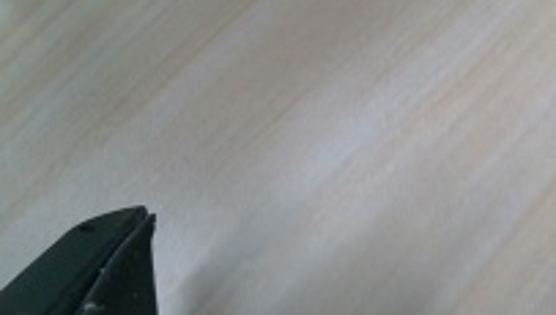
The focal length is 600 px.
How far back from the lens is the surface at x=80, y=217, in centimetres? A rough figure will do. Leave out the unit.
13
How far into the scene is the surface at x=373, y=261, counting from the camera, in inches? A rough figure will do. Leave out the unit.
5
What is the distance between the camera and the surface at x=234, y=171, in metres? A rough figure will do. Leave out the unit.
0.14
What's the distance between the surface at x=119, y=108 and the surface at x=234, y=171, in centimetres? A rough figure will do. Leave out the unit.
3
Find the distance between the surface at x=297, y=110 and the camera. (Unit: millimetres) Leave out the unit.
141
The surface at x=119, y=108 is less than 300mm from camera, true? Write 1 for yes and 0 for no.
1
